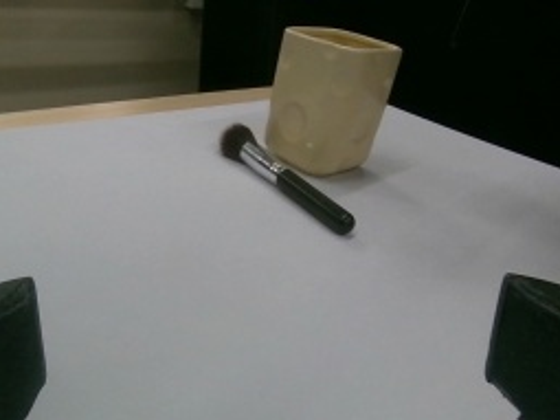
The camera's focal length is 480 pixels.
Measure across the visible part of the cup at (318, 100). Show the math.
True size ≈ 9.7 cm
Edge pixels: (272, 89), (381, 116)
Size in the image = sqrt((381 - 272)^2 + (116 - 89)^2) = 112 px
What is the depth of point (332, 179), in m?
0.428
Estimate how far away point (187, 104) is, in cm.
60.4
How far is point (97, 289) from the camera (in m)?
0.260
